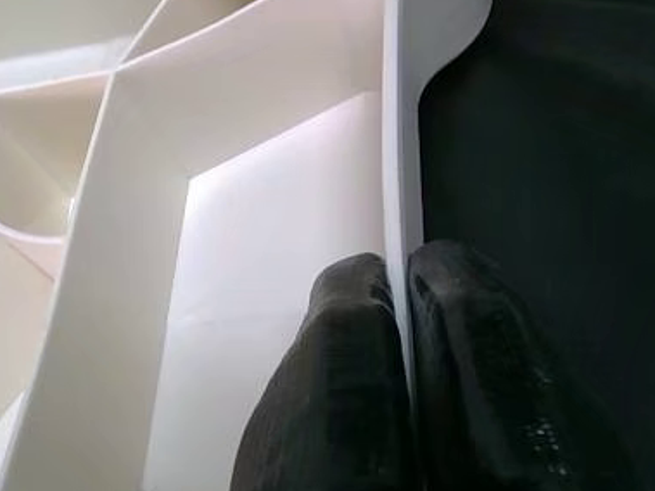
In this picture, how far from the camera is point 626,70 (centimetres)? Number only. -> 14.8
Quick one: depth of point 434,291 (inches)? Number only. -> 3.0
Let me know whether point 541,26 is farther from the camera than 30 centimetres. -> No.
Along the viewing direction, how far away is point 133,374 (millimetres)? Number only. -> 133
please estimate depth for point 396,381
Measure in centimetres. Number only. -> 6.8
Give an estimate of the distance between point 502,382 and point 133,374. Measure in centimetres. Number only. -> 8.8
